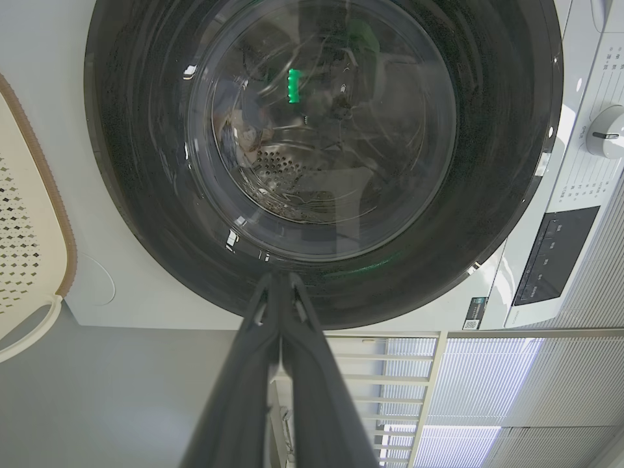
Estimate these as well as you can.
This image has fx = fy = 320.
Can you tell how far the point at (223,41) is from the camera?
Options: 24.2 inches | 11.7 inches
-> 11.7 inches
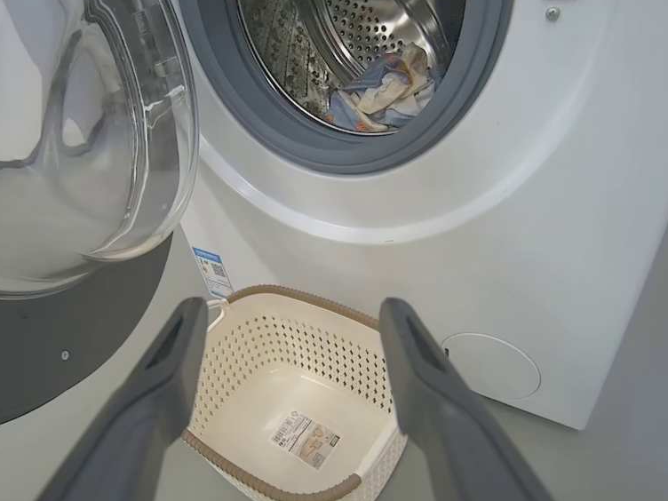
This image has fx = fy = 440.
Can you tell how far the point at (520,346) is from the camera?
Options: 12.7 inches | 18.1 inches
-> 18.1 inches
